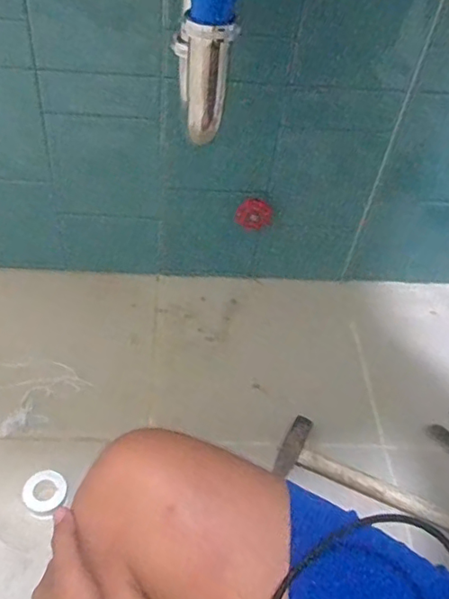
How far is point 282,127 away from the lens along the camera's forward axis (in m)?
0.733

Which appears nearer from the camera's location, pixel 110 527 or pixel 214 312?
pixel 110 527

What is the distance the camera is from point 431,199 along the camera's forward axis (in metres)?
0.846

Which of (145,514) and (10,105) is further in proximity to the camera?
(10,105)

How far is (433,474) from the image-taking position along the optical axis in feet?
2.324

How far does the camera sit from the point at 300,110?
716 millimetres

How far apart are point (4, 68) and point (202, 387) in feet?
1.600

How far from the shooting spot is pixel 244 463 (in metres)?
0.518

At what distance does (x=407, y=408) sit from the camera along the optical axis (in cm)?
78.0

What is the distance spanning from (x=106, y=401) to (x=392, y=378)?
16.12 inches

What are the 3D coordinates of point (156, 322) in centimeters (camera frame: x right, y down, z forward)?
(-10.9, 3.6, 85.1)

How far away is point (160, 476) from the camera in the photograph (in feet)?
1.562

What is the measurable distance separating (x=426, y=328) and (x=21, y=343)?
24.55 inches

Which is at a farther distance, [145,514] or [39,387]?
[39,387]

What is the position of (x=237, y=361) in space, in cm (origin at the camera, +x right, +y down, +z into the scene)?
(1.5, 9.0, 80.8)

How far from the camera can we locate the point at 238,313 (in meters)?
0.869

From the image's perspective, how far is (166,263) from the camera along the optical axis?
2.967ft

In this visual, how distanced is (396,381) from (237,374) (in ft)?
0.751

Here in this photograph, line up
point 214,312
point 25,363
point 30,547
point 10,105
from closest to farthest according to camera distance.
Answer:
point 30,547 → point 10,105 → point 25,363 → point 214,312

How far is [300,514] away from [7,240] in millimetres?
620

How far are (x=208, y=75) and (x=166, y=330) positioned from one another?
48.2 cm

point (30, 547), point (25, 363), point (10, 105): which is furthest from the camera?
point (25, 363)

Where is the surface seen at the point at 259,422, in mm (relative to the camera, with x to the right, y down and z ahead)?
(44, 164, 741)
